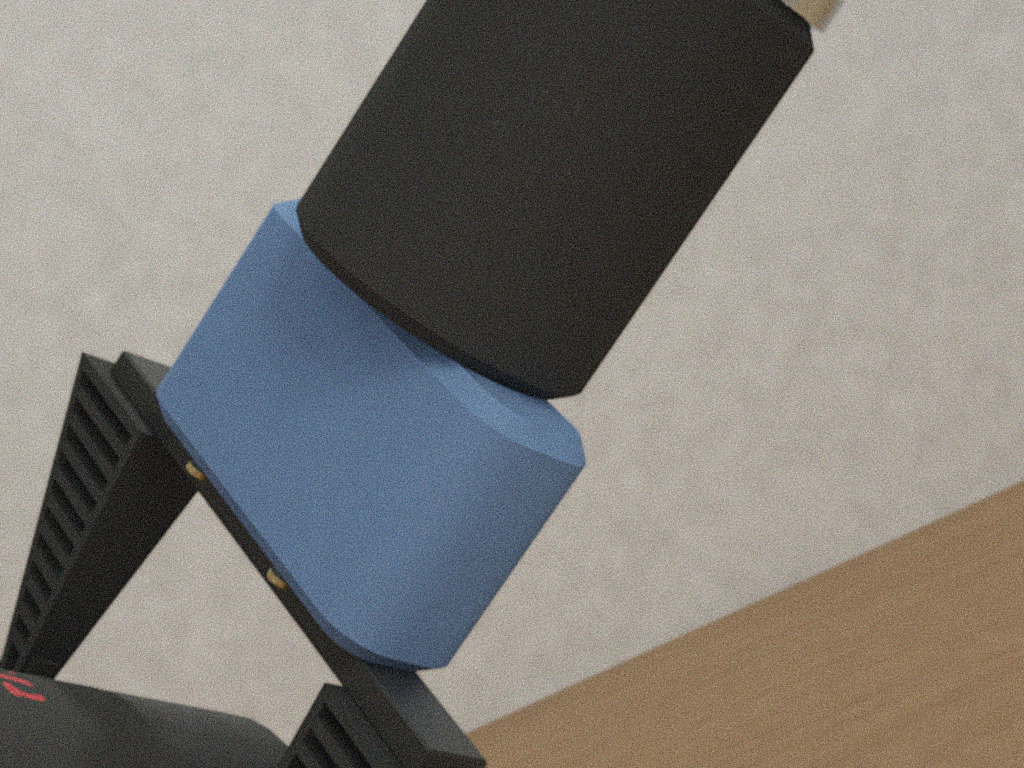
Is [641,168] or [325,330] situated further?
[325,330]

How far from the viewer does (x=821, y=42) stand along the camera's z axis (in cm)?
388.8

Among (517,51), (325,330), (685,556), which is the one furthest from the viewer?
(685,556)

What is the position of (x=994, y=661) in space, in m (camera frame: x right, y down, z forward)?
(0.819, 0.471, 3.219)

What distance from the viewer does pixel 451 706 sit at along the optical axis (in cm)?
361.1

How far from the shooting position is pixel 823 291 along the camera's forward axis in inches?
154.19

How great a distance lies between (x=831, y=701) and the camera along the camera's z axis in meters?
3.255

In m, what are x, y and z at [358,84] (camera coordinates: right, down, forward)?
(-0.282, -0.549, 3.480)

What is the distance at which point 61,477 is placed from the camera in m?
0.384

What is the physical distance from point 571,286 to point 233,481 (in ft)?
0.241

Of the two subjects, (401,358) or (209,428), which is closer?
(401,358)

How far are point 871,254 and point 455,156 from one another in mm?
3744

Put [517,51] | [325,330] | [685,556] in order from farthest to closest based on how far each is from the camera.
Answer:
[685,556] > [325,330] > [517,51]

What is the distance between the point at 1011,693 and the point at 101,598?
2868 millimetres

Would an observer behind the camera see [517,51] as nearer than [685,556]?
Yes

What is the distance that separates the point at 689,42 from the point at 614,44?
0.47 inches

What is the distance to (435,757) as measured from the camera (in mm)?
300

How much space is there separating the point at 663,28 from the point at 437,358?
0.065 meters

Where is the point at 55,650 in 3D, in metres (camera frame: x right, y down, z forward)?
(-0.092, 0.054, 0.384)

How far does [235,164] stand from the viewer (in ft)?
11.126

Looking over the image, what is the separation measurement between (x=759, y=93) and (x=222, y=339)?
0.109m

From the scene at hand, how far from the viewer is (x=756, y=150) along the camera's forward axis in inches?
151.01

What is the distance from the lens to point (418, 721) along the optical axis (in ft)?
1.004
